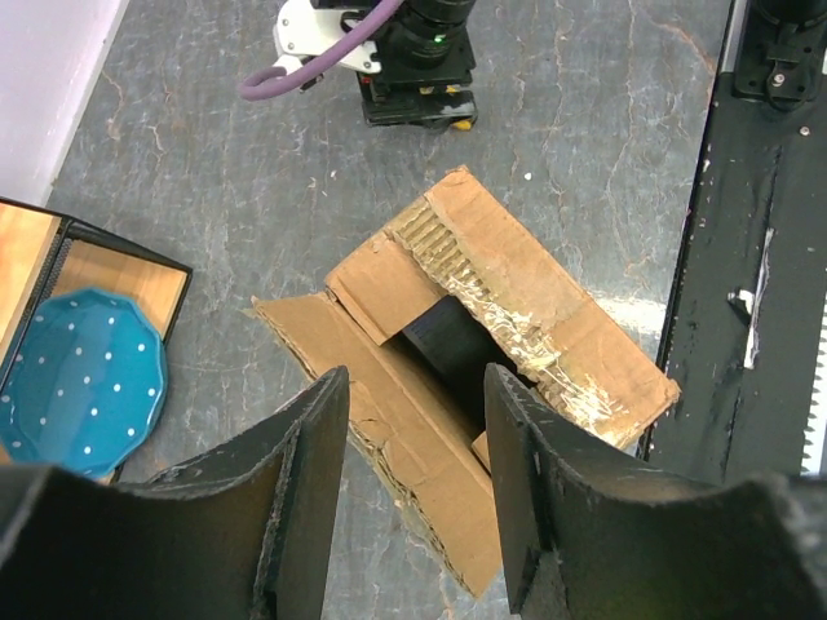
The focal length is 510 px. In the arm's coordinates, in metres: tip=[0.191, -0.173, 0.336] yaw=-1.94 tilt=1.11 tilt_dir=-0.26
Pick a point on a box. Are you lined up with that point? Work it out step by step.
Box: at (455, 244)
Spot straight below the gripper: (498, 407)
Gap right in the picture ≈ -0.004 m
Gap up in the picture ≈ 0.079 m
Picture right, in the arm's axes = (cos(yaw), sin(yaw)) = (cos(-1.94), sin(-1.94)) = (-0.361, -0.933)
Picture up, in the arm's axes = (-sin(yaw), cos(yaw)) = (0.933, -0.361)
Move = gap right × picture right + gap up × picture up = -0.004 × (-0.361, -0.933) + 0.079 × (0.933, -0.361) = (0.075, -0.025) m
Target = tip + move = (0.191, -0.173) + (0.075, -0.025) = (0.266, -0.198) m
Distance to move = √(0.075² + (-0.025)²) = 0.079 m
Lined up (within 0.02 m)? 0.079 ≥ 0.02, so no
